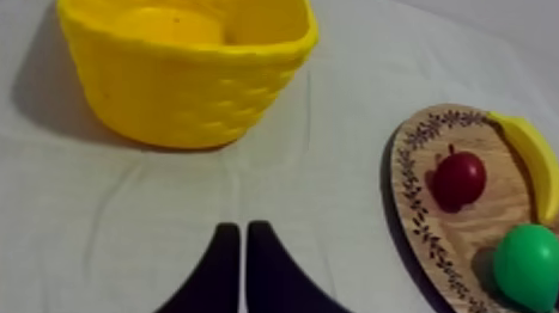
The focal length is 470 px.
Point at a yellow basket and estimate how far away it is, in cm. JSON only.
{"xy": [184, 13], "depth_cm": 49.7}
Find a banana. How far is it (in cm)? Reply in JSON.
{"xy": [523, 136], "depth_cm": 47.5}
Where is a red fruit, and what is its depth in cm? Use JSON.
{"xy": [459, 177], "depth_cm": 39.1}
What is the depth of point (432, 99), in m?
0.536
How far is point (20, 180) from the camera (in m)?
0.326
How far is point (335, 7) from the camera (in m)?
0.652
